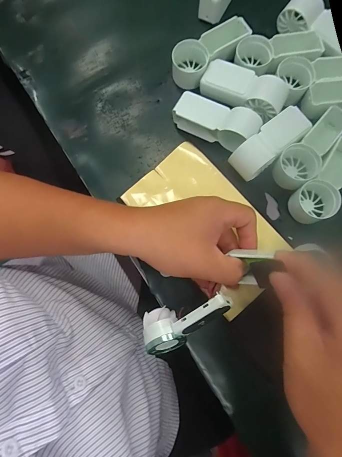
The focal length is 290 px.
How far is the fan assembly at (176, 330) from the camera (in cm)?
26.0
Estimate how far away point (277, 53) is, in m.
0.309
